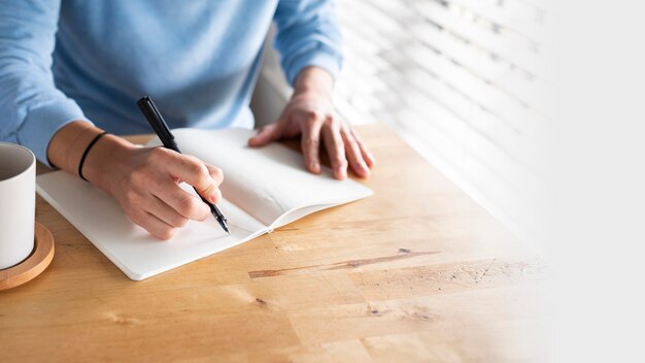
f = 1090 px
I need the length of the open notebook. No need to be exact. about 27 cm
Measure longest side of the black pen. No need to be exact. about 14 cm
